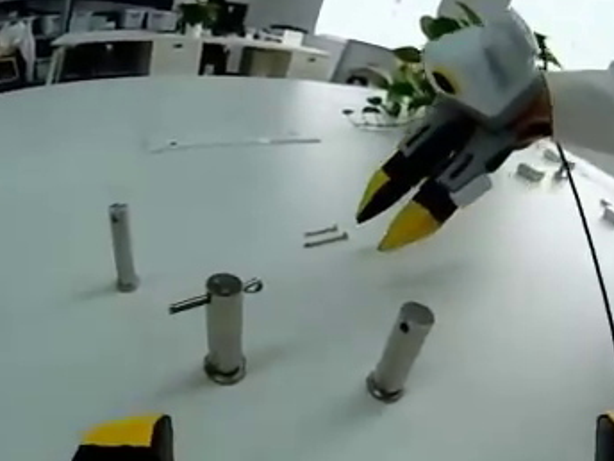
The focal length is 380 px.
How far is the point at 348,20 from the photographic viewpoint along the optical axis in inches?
142.01

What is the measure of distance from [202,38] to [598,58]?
2852mm

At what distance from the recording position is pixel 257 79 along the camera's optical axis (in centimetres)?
112.5

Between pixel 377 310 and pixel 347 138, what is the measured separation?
475 millimetres

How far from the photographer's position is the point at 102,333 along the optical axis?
21.7cm

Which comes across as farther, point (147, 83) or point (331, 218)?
point (147, 83)

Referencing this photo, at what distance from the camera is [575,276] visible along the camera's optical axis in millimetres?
402

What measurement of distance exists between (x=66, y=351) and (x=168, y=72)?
2881 millimetres

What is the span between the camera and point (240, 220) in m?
0.368

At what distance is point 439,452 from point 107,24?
5.274 metres

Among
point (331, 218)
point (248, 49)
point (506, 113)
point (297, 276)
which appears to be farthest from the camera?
point (248, 49)

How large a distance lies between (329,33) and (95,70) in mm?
2618

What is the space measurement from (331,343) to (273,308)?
0.164ft

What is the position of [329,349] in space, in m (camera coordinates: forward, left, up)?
(0.244, -0.014, -0.079)

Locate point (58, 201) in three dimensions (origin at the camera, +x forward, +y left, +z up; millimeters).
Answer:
(338, 268, 35)

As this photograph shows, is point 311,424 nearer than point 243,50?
Yes

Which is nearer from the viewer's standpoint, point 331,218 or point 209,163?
point 331,218

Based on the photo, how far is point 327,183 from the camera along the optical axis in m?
0.488

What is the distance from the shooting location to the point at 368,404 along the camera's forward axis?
20.8cm

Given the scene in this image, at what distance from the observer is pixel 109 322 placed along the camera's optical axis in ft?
0.743

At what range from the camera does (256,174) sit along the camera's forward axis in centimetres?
47.3

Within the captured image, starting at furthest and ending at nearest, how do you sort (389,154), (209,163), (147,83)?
(147,83) → (389,154) → (209,163)

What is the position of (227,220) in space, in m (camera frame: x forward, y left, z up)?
(0.362, 0.078, 0.010)
